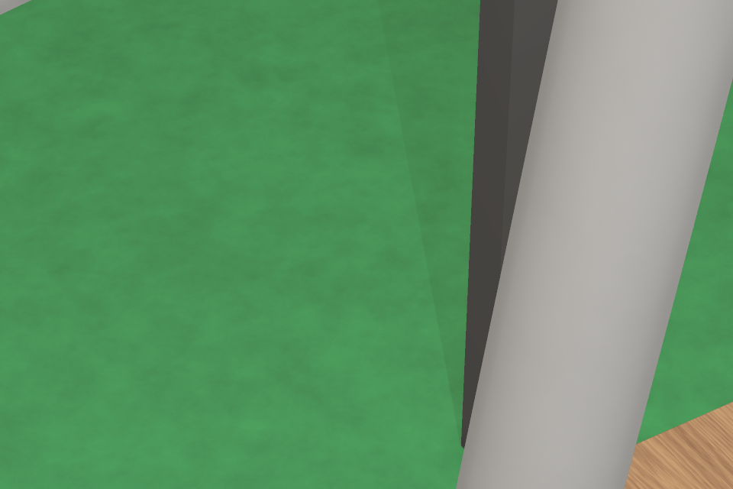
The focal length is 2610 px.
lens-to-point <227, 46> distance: 11.7 feet
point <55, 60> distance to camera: 11.6 feet
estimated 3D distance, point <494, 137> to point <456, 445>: 1.5 feet
